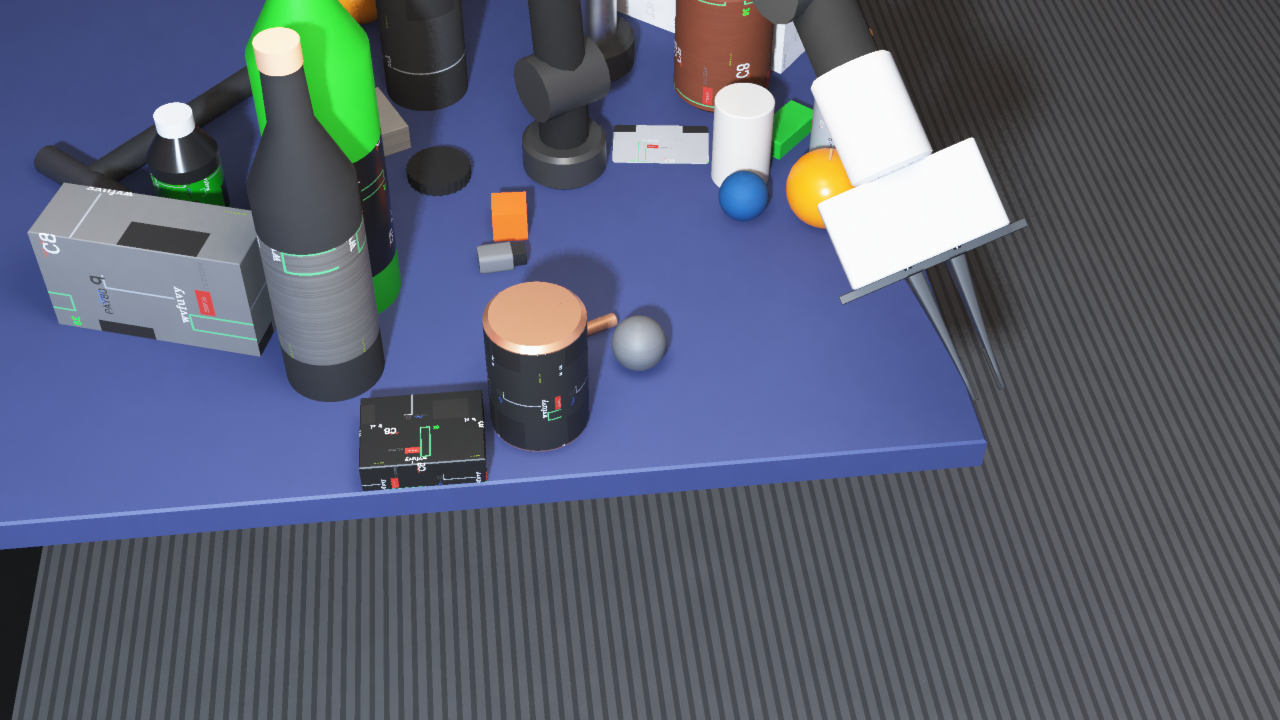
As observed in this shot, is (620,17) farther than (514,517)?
No

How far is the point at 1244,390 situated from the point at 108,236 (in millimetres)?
1518

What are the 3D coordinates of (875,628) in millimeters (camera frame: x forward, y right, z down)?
(1858, 272, 310)

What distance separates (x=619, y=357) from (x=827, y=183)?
0.793ft

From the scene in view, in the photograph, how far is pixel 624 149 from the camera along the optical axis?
1.44 metres

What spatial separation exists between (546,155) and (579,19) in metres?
0.13

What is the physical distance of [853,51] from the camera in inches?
40.28

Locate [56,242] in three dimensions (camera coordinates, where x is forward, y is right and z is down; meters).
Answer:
(1.214, -0.441, -0.089)

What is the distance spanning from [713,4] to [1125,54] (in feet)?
4.87

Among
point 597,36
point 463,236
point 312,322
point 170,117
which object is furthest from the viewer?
point 597,36

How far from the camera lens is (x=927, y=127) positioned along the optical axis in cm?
252.3

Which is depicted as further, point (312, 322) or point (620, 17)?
point (620, 17)

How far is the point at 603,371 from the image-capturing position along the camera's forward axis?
49.19 inches

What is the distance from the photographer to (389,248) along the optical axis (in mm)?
1268

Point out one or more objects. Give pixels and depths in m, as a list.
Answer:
- plug (501,256): 1.316 m
- block (790,127): 1.438 m

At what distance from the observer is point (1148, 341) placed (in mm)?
2192

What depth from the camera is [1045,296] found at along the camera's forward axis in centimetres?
225.3

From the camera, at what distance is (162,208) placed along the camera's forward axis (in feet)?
4.04
